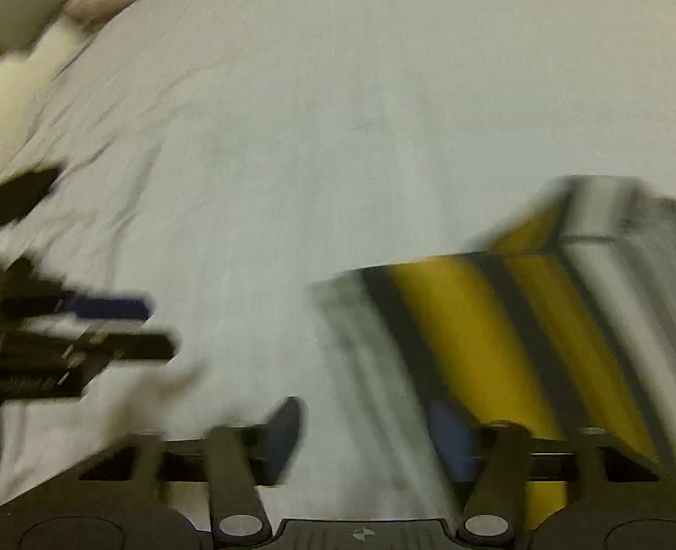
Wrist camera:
Prompt: Compared with the spot at (x=66, y=238), is the spot at (x=525, y=99) closer to the camera? True or false?
Response: true

Prompt: Compared with the spot at (x=549, y=171), is the spot at (x=362, y=179) closer to the camera? True or false?
Response: false

Prompt: please estimate depth for the spot at (x=554, y=97)
Reply in plain English.
Response: Looks like 32.6 centimetres.

Prompt: Need depth of the spot at (x=498, y=174) from the camera. Reply in plain English.
Response: Close to 30.4 centimetres.

Prompt: Distance from the spot at (x=87, y=404) to the spot at (x=554, y=97)? Reply in plain English.
Response: 51.3 centimetres

